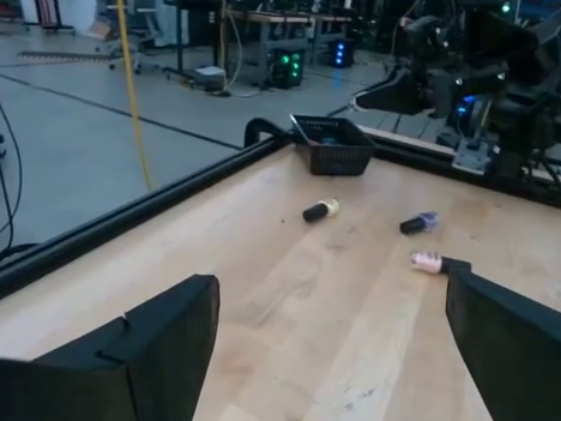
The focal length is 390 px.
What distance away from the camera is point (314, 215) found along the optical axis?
1.545ft

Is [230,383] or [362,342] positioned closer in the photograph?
[230,383]

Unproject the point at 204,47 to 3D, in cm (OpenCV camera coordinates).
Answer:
(-99.9, -214.8, 516.6)

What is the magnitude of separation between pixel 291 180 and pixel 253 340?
0.31 m

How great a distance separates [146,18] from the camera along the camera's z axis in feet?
16.40

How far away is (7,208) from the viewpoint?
77.39 inches

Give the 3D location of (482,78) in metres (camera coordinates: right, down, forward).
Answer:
(0.265, -0.173, 0.498)

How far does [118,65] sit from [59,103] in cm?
182.6

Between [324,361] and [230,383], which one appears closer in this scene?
[230,383]

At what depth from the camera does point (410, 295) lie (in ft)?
1.21

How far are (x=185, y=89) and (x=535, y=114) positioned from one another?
4300 mm

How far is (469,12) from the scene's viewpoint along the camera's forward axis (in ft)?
1.52

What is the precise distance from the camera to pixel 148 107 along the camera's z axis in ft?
12.12

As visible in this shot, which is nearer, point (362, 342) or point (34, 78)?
point (362, 342)

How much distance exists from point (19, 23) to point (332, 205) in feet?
23.67

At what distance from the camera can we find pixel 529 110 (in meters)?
0.56

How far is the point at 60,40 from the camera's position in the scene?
5600mm

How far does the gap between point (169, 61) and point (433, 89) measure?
16.808ft

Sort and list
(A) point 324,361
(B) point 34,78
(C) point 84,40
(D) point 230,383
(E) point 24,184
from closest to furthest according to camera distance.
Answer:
(D) point 230,383, (A) point 324,361, (E) point 24,184, (B) point 34,78, (C) point 84,40

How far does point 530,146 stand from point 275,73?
468.1 centimetres

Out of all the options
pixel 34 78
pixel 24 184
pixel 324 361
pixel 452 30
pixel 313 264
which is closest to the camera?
pixel 324 361

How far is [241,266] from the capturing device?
386 mm

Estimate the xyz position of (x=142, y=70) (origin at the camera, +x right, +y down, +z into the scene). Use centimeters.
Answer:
(-175.3, -177.9, 499.7)
